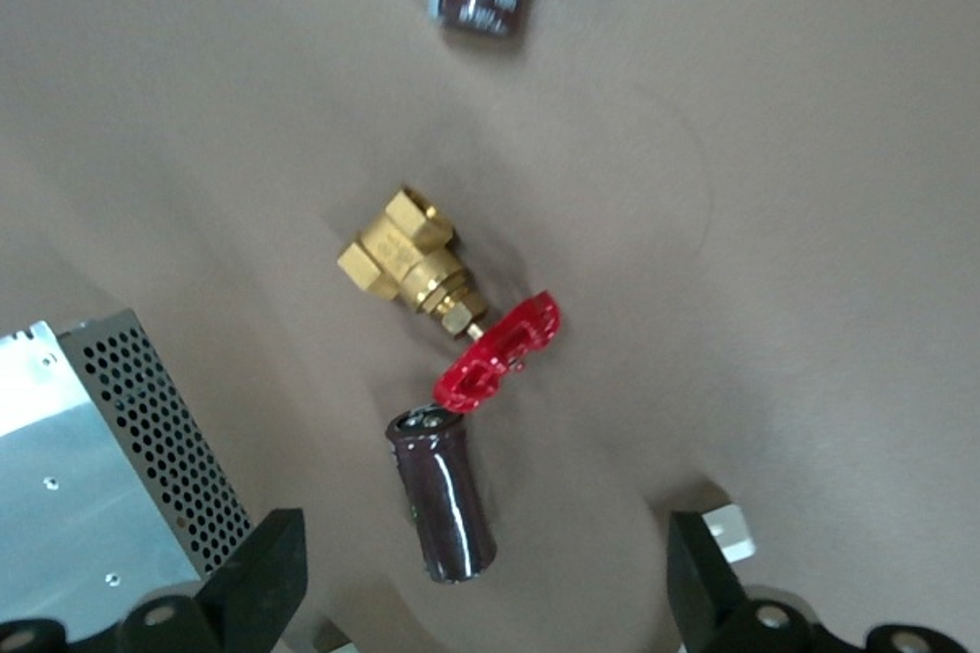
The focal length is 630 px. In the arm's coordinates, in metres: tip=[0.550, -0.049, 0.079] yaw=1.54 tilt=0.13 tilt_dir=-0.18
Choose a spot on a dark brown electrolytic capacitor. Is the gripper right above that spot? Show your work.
Dark brown electrolytic capacitor: at (428, 435)
Spot straight below the gripper: (504, 419)
Gap right in the image ~ -0.025 m
Gap up in the image ~ 0.005 m (measured parallel to the ground, though from here the point appears below the landing spot)
Image right, in the arm's axes = (cos(yaw), sin(yaw)) = (cos(1.54), sin(1.54)) = (0.031, 1.000)
Image up, in the arm's axes = (-sin(yaw), cos(yaw)) = (-1.000, 0.031)
Move = gap right * image right + gap up * image up = -0.025 * (0.031, 1.000) + 0.005 * (-1.000, 0.031) = (-0.006, -0.025) m
New position = tip + move = (0.550, -0.049) + (-0.006, -0.025) = (0.544, -0.074) m
Distance to move = sqrt((-0.006)**2 + (-0.025)**2) = 0.026 m
Lined up (within 0.02 m)? 0.026 >= 0.02, so no
